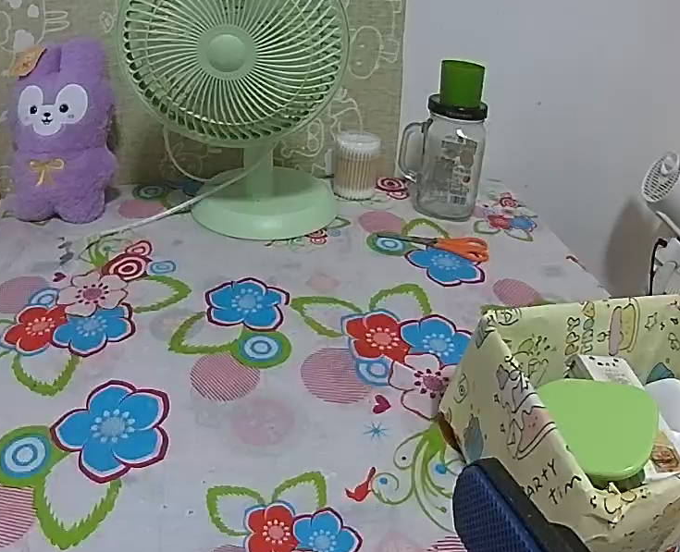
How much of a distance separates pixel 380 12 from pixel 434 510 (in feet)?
1.976

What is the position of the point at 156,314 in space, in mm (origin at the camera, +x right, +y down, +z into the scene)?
(-161, 35, 485)

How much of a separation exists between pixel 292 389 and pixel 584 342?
0.219 meters

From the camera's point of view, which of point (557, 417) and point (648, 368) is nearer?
point (557, 417)

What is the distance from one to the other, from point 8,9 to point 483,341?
655mm

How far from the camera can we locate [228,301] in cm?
51.1

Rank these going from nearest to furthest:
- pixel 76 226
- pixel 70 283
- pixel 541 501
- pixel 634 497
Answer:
pixel 634 497
pixel 541 501
pixel 70 283
pixel 76 226

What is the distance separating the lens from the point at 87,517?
0.301 m

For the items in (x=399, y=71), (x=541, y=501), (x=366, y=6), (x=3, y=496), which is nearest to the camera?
(x=541, y=501)

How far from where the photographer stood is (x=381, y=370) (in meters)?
0.451

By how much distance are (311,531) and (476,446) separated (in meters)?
0.116

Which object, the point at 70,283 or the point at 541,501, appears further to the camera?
the point at 70,283

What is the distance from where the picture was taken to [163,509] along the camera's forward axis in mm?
317

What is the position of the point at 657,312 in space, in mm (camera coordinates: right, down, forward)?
(250, 25, 394)

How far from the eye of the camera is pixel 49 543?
10.98 inches

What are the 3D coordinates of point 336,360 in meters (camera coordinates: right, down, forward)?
(-0.002, 0.068, 0.457)

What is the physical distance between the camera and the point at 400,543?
0.316 meters

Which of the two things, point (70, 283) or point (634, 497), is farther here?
point (70, 283)

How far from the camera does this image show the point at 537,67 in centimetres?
77.5

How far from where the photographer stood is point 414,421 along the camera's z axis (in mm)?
405

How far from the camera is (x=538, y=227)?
2.307ft

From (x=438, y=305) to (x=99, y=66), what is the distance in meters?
0.472

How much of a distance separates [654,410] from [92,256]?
0.531 m
